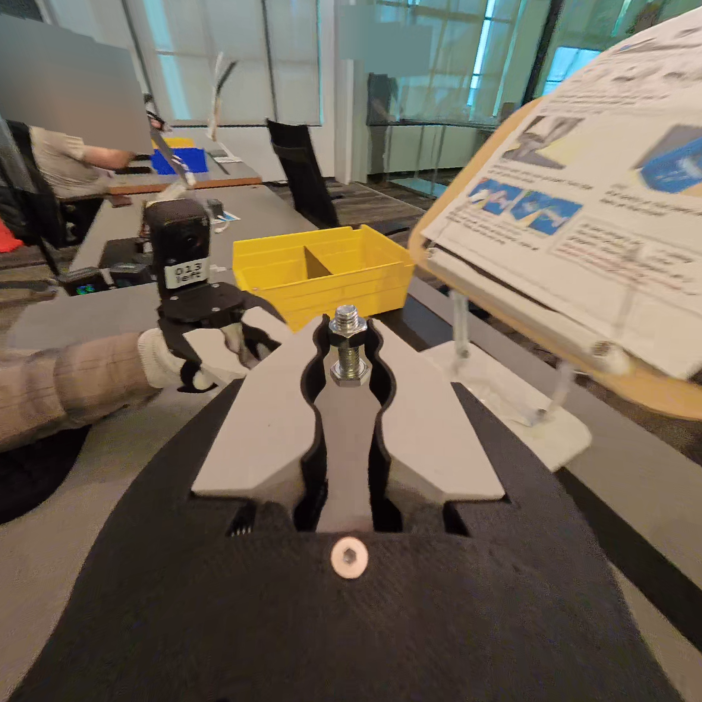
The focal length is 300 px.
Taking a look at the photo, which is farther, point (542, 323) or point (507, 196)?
point (507, 196)

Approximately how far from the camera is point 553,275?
26.5 cm

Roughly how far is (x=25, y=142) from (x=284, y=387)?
7.979 feet

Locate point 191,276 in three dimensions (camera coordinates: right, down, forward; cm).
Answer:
(-15.2, -7.0, 28.4)

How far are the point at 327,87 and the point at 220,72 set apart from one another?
4.868ft

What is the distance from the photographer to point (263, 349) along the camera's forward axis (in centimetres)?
28.4

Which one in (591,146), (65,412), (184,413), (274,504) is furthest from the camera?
(184,413)

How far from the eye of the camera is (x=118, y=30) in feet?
10.919

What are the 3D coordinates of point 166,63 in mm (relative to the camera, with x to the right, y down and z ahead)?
(-2243, -3479, 3633)

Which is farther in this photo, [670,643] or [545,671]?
[670,643]

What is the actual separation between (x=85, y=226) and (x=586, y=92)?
97.14 inches

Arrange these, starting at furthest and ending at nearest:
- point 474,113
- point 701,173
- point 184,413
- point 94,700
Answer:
1. point 474,113
2. point 184,413
3. point 701,173
4. point 94,700

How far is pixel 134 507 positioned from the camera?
0.060 meters

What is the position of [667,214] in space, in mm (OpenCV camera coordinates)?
(240, -104, 231)

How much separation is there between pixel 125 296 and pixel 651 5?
18.693 feet

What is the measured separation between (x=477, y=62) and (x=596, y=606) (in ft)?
22.159

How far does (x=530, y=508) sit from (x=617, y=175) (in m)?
0.336

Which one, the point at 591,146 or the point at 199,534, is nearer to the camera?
the point at 199,534

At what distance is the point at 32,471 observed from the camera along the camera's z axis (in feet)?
0.981

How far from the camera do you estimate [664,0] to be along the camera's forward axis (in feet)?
10.325

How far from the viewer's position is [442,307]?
600 mm

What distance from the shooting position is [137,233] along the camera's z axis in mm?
1067

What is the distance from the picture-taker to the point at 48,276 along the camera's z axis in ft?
7.460
